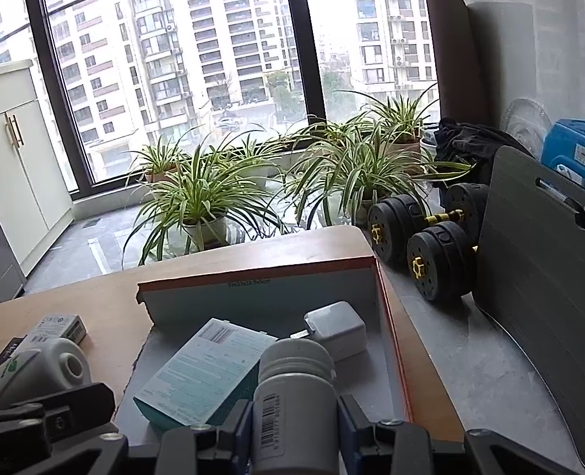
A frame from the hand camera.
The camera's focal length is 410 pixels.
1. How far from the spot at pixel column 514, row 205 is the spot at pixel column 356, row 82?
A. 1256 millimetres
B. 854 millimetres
A
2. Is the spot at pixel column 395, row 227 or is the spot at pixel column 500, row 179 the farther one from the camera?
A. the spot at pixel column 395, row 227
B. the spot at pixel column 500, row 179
A
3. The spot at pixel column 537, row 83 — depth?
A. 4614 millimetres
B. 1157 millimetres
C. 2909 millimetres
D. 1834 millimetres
B
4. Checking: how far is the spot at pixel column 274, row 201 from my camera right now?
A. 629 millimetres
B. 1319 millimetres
B
